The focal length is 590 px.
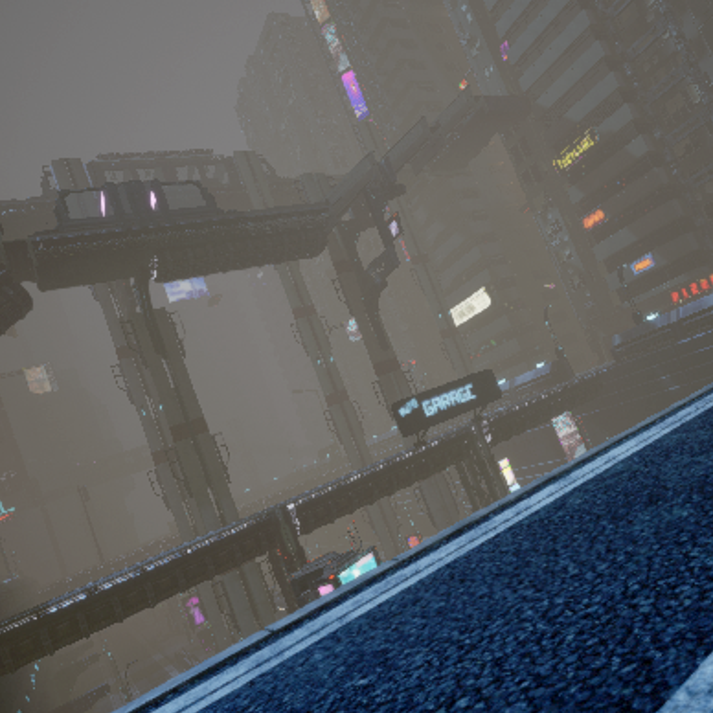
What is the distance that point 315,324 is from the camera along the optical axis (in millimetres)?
58612

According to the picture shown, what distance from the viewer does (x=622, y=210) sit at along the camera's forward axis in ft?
160

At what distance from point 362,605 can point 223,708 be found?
1214mm

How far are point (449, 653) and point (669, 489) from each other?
6.89 feet

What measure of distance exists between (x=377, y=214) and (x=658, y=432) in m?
39.8

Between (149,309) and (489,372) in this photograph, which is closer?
(489,372)

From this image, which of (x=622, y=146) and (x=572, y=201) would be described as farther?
(x=572, y=201)

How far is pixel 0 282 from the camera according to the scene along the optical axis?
114 ft

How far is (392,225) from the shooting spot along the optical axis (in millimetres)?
43597

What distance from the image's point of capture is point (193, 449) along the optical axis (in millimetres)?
40735

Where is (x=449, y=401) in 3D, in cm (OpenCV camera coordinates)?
(568, 266, 3451)

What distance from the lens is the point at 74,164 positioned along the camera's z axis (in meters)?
54.4

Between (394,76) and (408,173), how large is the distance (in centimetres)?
1522

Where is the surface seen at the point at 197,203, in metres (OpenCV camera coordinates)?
(-14.83, -14.91, 60.12)

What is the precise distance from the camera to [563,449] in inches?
1902

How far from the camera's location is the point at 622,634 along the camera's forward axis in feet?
7.29

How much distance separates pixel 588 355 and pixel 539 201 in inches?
910

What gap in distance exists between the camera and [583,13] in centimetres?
4728

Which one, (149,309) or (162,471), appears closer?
(149,309)

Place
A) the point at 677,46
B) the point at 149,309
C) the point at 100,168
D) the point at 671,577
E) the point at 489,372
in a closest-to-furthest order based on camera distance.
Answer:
the point at 671,577
the point at 489,372
the point at 149,309
the point at 677,46
the point at 100,168

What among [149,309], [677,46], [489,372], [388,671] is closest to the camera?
[388,671]

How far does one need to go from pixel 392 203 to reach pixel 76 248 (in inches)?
1511

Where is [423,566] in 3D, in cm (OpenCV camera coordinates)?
(58, 172, 480)
